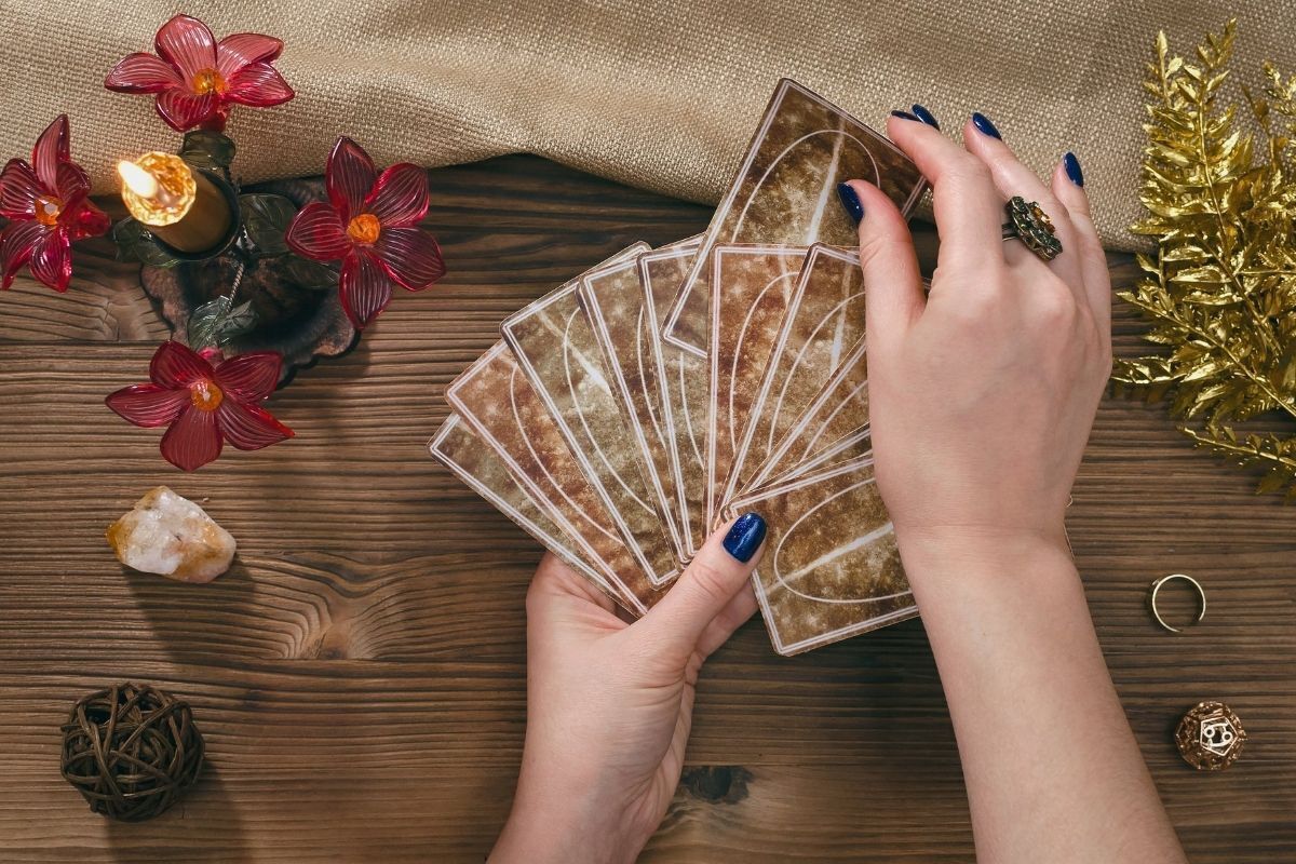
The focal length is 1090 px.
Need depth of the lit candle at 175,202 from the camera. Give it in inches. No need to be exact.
14
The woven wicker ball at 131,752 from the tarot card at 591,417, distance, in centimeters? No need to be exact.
21
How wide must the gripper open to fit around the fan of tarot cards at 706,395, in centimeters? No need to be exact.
21
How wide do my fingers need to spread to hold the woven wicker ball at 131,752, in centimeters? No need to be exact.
5
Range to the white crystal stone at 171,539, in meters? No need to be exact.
0.43
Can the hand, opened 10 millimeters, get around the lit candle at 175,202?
No.
